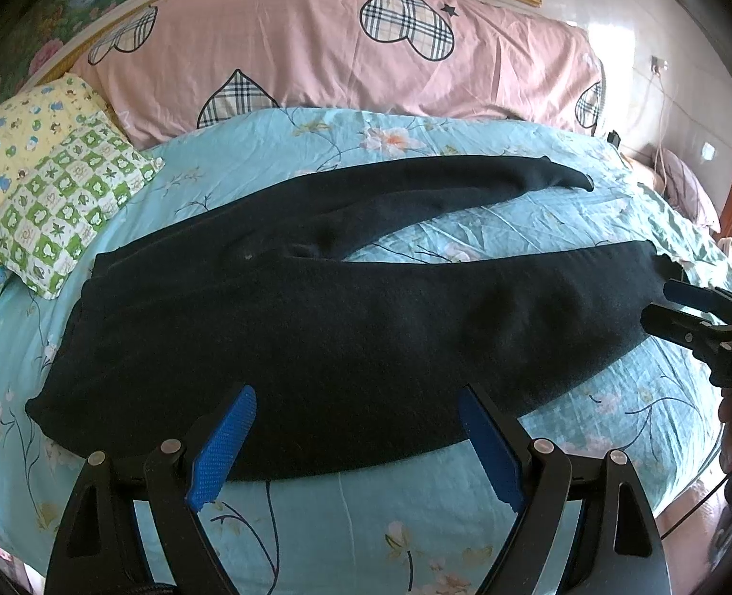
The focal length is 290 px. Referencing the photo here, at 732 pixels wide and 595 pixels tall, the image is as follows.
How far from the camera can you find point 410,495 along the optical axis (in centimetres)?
13.0

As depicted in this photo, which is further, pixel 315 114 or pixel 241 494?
pixel 315 114

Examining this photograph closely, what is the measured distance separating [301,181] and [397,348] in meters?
0.215

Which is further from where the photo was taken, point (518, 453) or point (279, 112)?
point (279, 112)

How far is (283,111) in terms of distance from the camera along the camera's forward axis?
0.459 meters

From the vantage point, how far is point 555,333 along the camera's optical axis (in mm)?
178

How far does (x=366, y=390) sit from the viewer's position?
0.545 feet

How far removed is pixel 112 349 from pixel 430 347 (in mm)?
249

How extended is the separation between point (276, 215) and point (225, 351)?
152 mm

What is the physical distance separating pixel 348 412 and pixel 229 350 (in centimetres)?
9.0

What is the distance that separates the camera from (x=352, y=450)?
0.475ft

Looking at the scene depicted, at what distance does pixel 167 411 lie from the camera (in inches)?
5.80

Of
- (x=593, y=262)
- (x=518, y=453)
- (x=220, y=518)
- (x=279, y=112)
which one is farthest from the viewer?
(x=279, y=112)

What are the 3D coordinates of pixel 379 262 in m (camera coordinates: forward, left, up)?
(0.237, -0.011, 0.028)

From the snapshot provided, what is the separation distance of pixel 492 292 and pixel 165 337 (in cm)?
25.1

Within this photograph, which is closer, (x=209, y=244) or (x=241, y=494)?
(x=241, y=494)

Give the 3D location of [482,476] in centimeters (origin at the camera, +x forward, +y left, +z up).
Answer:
(13.4, -6.7, -10.0)

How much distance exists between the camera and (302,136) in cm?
44.3

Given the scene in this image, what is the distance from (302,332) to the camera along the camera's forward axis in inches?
7.53

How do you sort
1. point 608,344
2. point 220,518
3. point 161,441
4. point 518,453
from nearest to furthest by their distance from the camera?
point 518,453, point 220,518, point 161,441, point 608,344

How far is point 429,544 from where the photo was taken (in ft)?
0.366

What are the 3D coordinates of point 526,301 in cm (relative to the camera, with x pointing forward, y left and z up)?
(20.0, -12.3, -0.2)

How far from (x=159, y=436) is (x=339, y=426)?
0.118 metres
